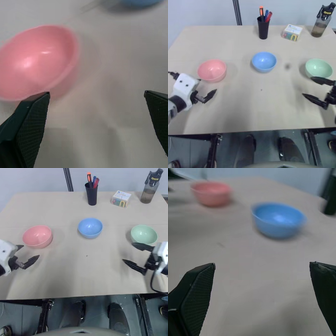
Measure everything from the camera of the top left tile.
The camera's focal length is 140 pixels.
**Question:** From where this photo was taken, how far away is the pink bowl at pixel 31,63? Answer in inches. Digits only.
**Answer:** 10.2

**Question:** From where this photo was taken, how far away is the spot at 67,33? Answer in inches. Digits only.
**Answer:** 9.0

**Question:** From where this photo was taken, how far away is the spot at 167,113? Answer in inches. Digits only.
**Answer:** 3.0

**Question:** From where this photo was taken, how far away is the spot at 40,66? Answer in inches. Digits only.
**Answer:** 10.0

